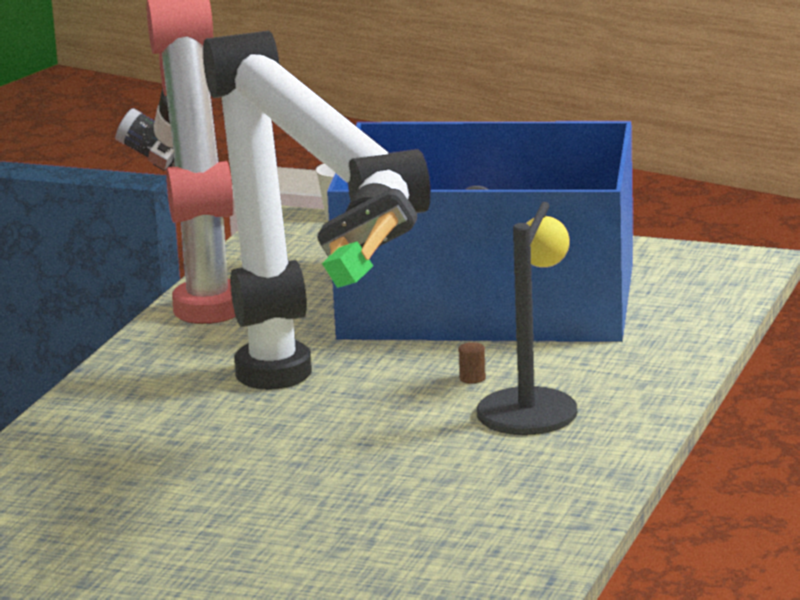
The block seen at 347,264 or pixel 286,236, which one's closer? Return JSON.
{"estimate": "block seen at 347,264"}
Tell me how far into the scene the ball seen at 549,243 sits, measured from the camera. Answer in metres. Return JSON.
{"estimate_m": 3.59}
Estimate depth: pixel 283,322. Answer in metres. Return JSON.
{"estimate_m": 3.68}
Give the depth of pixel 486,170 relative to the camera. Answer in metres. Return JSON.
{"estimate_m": 4.03}
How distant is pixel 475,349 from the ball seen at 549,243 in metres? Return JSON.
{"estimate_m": 0.19}
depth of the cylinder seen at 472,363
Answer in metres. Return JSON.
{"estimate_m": 3.66}
